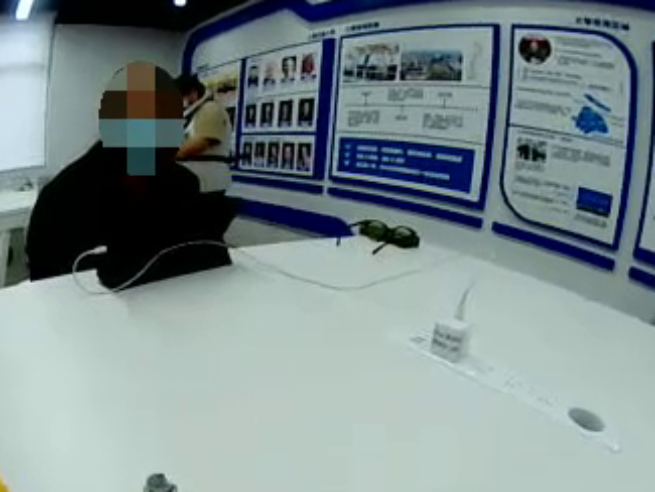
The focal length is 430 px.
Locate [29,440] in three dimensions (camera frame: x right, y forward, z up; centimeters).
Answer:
(-21.5, 22.4, -12.8)

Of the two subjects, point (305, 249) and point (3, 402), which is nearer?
point (3, 402)

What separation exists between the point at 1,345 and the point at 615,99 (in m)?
2.292

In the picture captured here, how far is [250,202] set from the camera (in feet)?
12.385

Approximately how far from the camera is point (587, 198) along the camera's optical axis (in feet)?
5.855

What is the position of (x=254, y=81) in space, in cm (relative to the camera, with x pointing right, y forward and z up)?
(-59.9, 352.4, 147.7)

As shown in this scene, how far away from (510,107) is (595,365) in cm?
189.3

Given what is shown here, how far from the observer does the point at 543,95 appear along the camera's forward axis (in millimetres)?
1878

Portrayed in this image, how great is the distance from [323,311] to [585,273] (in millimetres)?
1801

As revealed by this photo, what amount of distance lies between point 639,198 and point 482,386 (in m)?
1.811

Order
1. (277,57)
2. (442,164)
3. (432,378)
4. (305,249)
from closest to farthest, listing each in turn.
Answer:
(432,378) → (305,249) → (442,164) → (277,57)

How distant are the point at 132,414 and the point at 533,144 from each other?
2.172 m

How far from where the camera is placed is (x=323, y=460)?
0.847 ft

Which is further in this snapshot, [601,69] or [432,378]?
[601,69]

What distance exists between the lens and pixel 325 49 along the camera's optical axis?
113.97 inches

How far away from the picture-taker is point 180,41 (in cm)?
440.4

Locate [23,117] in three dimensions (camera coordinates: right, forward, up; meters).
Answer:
(-2.988, 3.392, 1.513)

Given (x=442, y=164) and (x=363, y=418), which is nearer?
(x=363, y=418)

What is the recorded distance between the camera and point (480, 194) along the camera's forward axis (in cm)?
222.0

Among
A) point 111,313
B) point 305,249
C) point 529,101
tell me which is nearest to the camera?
point 111,313

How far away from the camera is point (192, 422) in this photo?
282 mm

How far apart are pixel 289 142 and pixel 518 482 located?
10.631 ft

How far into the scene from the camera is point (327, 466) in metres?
0.252
